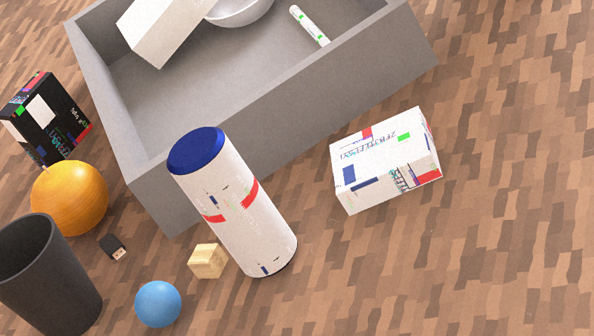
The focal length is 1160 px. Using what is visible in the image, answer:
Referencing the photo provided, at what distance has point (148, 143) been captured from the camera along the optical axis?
121.4cm

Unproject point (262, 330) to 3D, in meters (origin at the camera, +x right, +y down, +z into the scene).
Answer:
(-0.028, 0.130, 0.923)

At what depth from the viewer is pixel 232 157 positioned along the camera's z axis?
906mm

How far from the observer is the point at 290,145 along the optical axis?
1066 millimetres

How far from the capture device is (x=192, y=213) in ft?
3.499

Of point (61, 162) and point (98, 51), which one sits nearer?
point (61, 162)

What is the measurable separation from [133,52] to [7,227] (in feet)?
1.327

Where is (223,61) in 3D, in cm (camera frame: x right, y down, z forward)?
(-8.1, -11.7, 126.6)

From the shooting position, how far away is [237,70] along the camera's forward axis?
123.7 cm

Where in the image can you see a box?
(45, 120)

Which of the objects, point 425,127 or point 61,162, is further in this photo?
point 61,162

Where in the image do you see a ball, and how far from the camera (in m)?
[157, 304], 0.958 m

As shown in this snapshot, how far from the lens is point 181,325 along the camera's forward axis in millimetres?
974

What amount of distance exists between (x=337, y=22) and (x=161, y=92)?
217 millimetres

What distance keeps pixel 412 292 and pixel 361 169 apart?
136mm

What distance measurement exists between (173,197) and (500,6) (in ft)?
1.170

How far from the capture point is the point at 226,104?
3.923 feet

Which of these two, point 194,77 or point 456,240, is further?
point 194,77

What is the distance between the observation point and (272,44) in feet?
4.074
